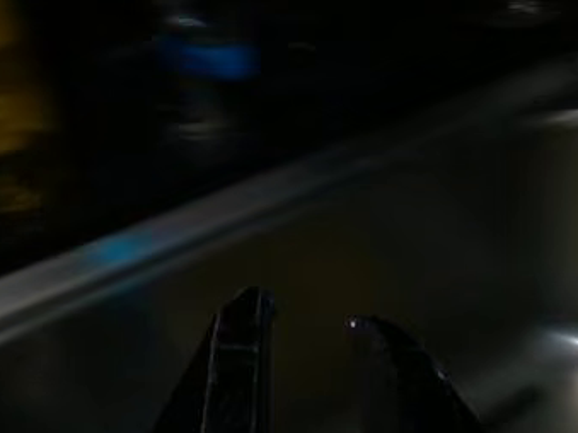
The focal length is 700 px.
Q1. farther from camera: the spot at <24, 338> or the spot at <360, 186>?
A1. The spot at <360, 186>.

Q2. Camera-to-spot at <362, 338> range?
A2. 10cm.

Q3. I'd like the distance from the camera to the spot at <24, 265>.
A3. 34cm.

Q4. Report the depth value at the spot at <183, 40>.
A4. 35cm.

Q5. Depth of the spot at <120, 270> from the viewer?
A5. 34cm.

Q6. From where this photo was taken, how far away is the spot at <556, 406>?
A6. 46cm.

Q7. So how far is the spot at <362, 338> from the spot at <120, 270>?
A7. 26cm.

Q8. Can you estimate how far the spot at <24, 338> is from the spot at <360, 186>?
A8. 19cm.

